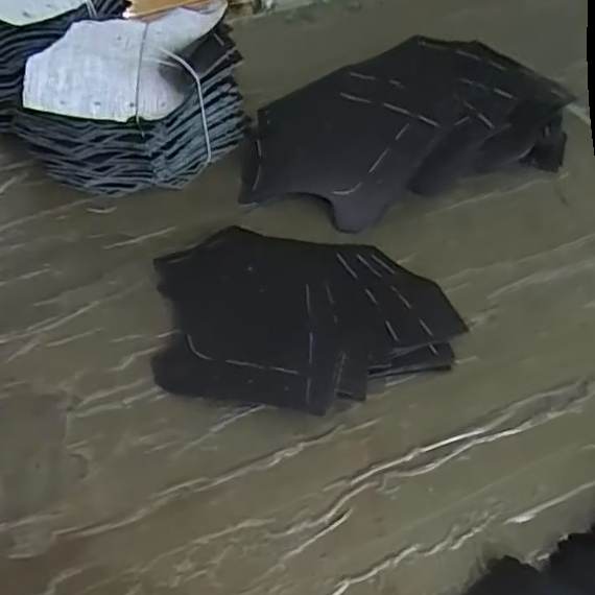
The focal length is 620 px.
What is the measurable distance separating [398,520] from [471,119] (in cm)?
28.9

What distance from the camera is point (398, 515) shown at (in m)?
0.32

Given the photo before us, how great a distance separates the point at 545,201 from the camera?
0.46m

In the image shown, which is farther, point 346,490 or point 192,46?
point 192,46

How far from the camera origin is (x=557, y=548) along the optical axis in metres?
0.30

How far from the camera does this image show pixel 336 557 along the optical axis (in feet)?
0.99

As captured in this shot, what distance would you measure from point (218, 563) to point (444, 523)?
114 mm

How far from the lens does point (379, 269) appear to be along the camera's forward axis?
1.339ft

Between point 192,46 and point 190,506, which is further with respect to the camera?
point 192,46

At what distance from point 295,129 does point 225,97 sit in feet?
0.18

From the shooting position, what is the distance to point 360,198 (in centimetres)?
43.7

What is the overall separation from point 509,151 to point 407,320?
0.591 feet

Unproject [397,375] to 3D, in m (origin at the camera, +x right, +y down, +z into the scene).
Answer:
(0.058, 0.045, 0.362)

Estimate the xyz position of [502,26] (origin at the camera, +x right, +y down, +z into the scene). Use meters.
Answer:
(0.209, -0.276, 0.633)

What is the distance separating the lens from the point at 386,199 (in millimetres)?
443

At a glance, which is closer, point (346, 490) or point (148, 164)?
point (346, 490)

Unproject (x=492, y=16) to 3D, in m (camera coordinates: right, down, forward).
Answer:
(0.200, -0.289, 0.638)

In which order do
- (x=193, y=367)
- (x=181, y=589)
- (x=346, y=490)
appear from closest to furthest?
(x=181, y=589) → (x=346, y=490) → (x=193, y=367)

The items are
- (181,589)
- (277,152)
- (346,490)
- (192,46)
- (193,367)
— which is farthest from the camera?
(277,152)

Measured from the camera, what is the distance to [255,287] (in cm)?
37.8

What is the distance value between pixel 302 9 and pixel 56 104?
0.31 metres

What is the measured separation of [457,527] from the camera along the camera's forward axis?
31.1cm

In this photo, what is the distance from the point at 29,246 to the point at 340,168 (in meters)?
0.22
